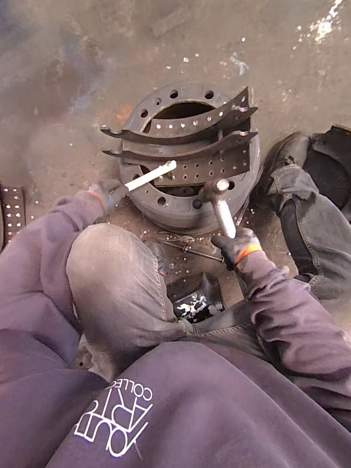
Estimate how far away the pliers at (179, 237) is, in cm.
80.0
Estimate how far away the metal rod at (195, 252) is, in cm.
78.7
